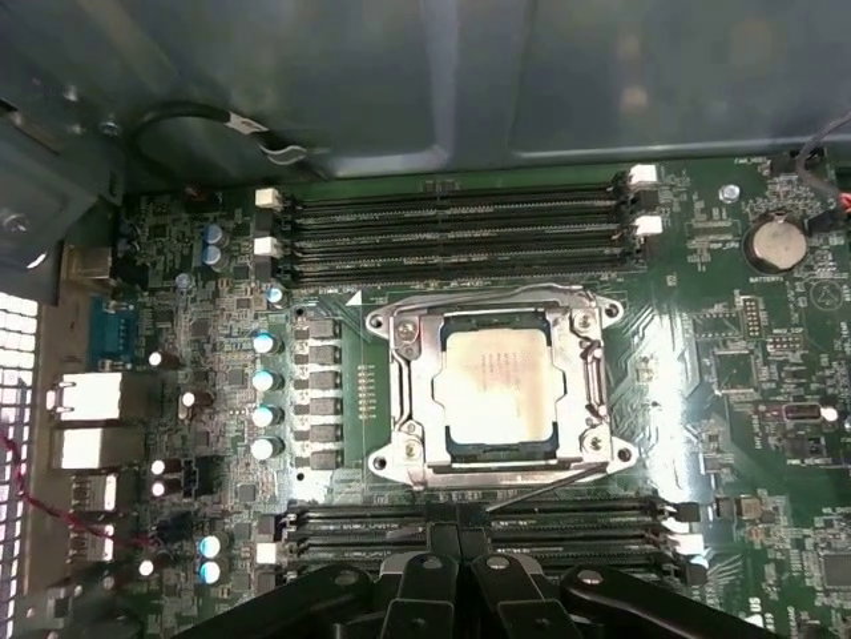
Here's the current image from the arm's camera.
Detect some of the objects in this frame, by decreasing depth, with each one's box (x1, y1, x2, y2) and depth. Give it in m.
1. cylindrical capacitor: [202, 224, 229, 248]; 0.221 m
2. cylindrical capacitor: [201, 246, 227, 272]; 0.219 m
3. cylindrical capacitor: [266, 285, 286, 309]; 0.215 m
4. cylindrical capacitor: [253, 331, 281, 355]; 0.212 m
5. cylindrical capacitor: [148, 350, 182, 370]; 0.211 m
6. cylindrical capacitor: [251, 369, 283, 391]; 0.210 m
7. cylindrical capacitor: [181, 390, 213, 407]; 0.210 m
8. cylindrical capacitor: [251, 405, 283, 427]; 0.208 m
9. green computer motherboard: [122, 157, 851, 636]; 0.207 m
10. cylindrical capacitor: [250, 437, 285, 461]; 0.206 m
11. black cable: [125, 101, 307, 192]; 0.204 m
12. cylindrical capacitor: [149, 458, 183, 477]; 0.203 m
13. cylindrical capacitor: [150, 478, 183, 498]; 0.202 m
14. black cable: [795, 110, 851, 210]; 0.202 m
15. cylindrical capacitor: [198, 531, 230, 559]; 0.201 m
16. cylindrical capacitor: [198, 560, 225, 586]; 0.199 m
17. red cable: [0, 435, 154, 548]; 0.174 m

